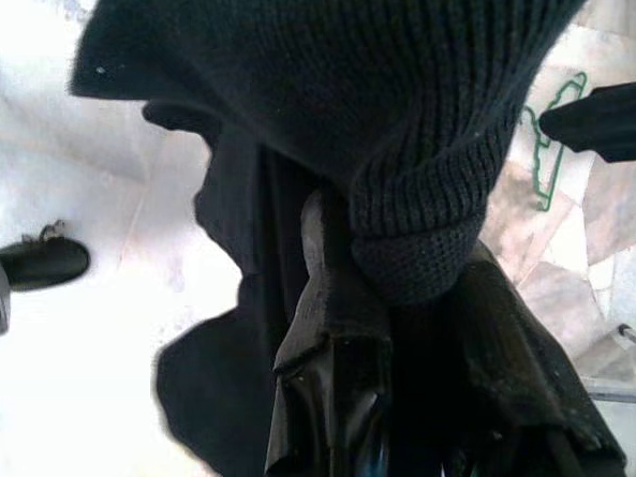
the spot at pixel (93, 227) camera range = 671 mm
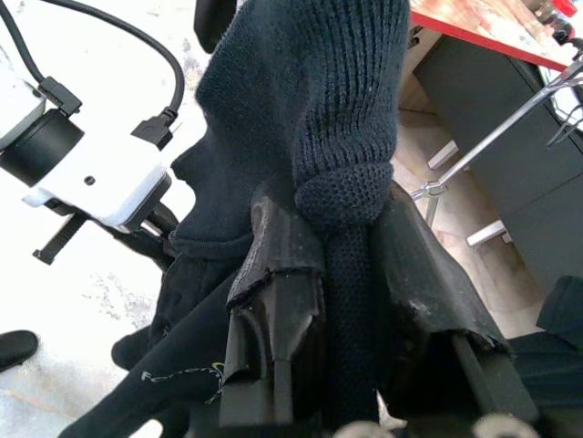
the spot at pixel (366, 67) camera range = 66 mm
